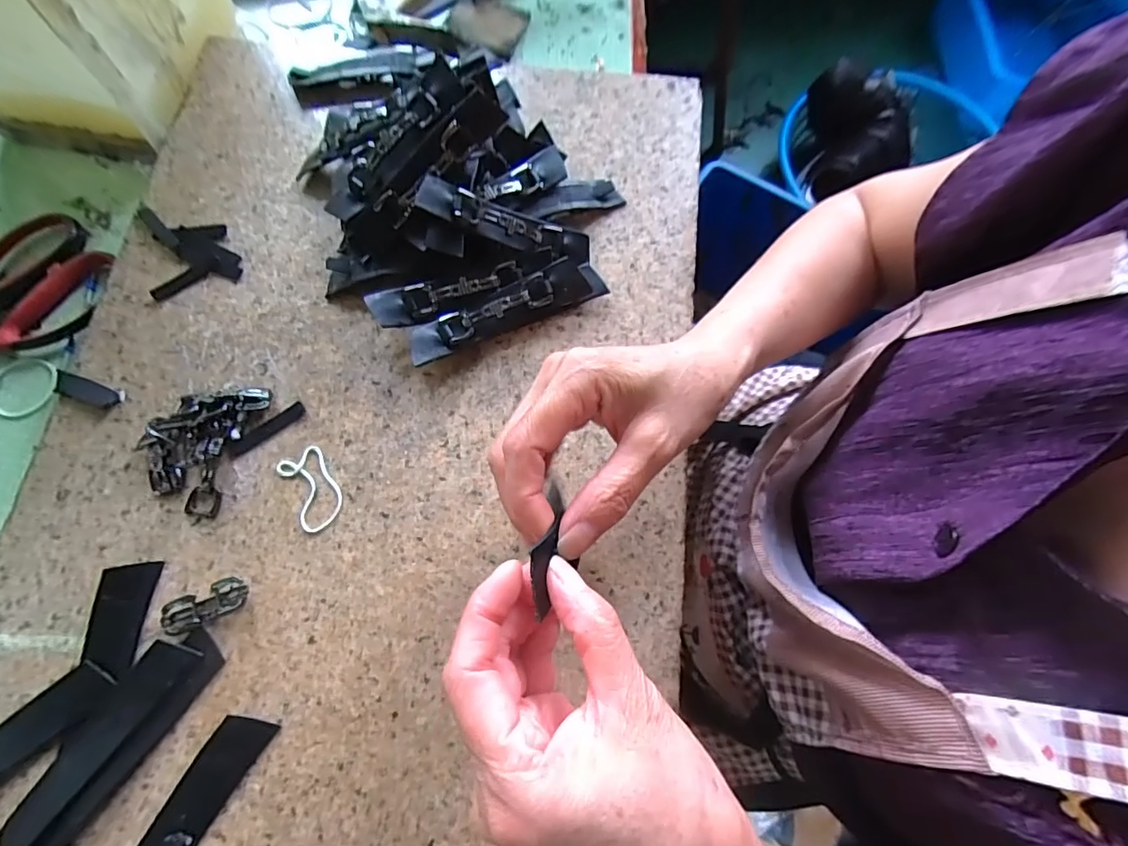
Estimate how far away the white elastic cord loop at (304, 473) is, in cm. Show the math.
Endpoints: (285, 459), (319, 534)
Physical size: about 4.8 cm
Apparent size = sqrt((319 - 285)^2 + (534 - 459)^2) = 82 px
Focal length: about 510 px
Depth = focal length * physical size / apparent size = 510 * 4.8 / 82 = 29.9 cm
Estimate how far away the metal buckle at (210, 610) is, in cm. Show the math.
Endpoints: (160, 625), (249, 587)
Physical size: about 5.2 cm
Apparent size = sqrt((249 - 160)^2 + (625 - 587)^2) = 97 px
Depth = focal length * physical size / apparent size = 510 * 5.2 / 97 = 27.3 cm
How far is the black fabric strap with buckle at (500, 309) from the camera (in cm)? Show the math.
Endpoints: (411, 352), (596, 272)
Physical size: about 12.8 cm
Apparent size = sqrt((596 - 411)^2 + (352 - 272)^2) = 202 px
Depth = focal length * physical size / apparent size = 510 * 12.8 / 202 = 32.3 cm
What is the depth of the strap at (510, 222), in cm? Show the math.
Endpoints: (416, 191), (587, 257)
Physical size: about 11.5 cm
Apparent size = sqrt((587 - 416)^2 + (257 - 191)^2) = 183 px
Depth = focal length * physical size / apparent size = 510 * 11.5 / 183 = 32.0 cm
